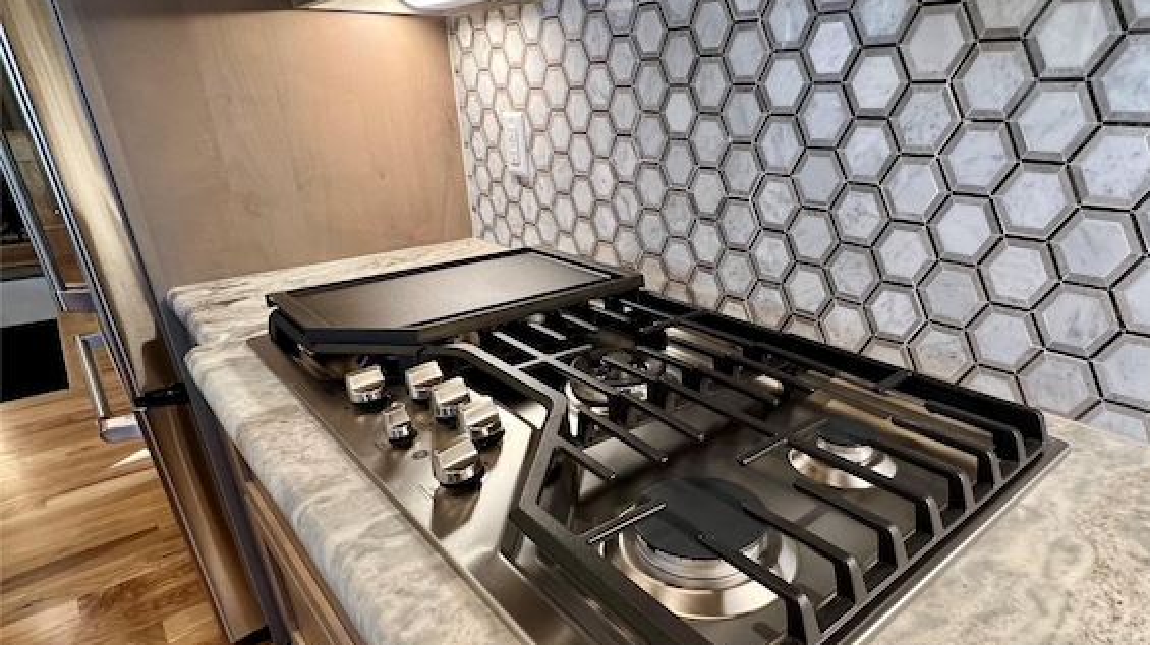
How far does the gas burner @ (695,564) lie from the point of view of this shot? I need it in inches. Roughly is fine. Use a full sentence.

The gas burner @ (695,564) has a depth from the camera of 25 in.

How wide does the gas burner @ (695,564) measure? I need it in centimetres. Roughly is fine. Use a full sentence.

For the gas burner @ (695,564), the width is 14 cm.

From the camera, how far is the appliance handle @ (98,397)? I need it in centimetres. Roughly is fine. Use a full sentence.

The z-distance from the camera to the appliance handle @ (98,397) is 144 cm.

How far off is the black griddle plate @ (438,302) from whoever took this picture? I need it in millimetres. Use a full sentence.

The range from the camera to the black griddle plate @ (438,302) is 1128 mm.

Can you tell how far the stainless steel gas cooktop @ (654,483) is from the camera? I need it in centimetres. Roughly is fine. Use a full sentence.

The stainless steel gas cooktop @ (654,483) has a depth from the camera of 79 cm.

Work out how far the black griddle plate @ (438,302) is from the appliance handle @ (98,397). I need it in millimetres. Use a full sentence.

The estimated distance from the appliance handle @ (98,397) to the black griddle plate @ (438,302) is 760 mm.

